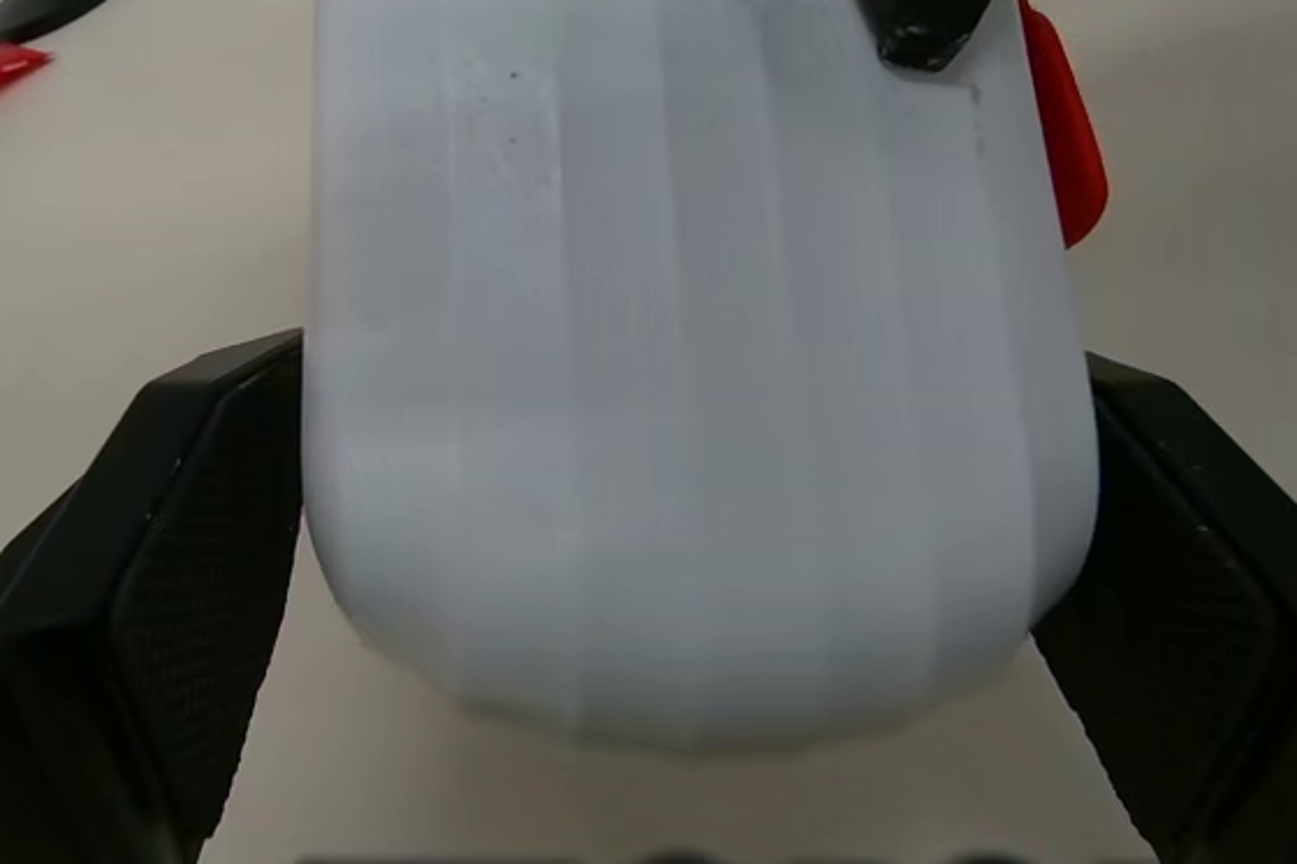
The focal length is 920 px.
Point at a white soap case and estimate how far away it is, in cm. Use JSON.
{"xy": [695, 334], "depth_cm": 6.5}
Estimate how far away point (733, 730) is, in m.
0.06
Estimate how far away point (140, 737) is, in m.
0.06
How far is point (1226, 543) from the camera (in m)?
0.06
